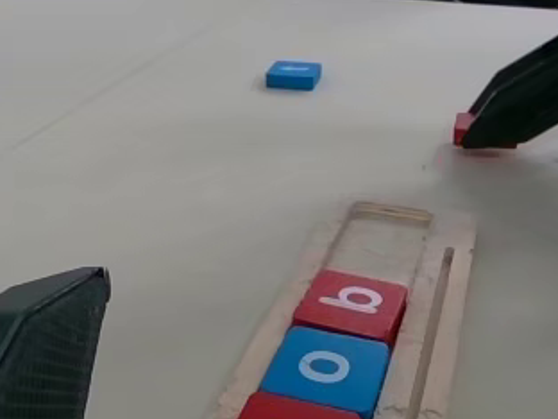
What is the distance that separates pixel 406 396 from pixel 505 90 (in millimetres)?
187

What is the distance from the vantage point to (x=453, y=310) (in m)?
0.217

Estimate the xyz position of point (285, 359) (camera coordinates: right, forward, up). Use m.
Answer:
(0.002, 0.187, -0.040)

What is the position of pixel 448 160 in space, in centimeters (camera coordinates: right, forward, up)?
(8.0, 33.2, 2.3)

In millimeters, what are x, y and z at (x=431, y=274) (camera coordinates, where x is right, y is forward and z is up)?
(52, 235, -22)

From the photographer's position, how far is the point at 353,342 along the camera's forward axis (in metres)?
0.193

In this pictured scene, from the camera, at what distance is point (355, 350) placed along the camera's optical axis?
0.626 ft

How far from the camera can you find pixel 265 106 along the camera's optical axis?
0.416 meters

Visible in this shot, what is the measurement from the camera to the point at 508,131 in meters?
0.326

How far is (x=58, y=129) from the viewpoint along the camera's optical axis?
385mm

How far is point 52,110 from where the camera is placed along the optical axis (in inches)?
16.23

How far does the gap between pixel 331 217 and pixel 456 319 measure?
3.08 inches

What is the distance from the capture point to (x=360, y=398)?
0.571 feet

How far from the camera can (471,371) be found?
198mm
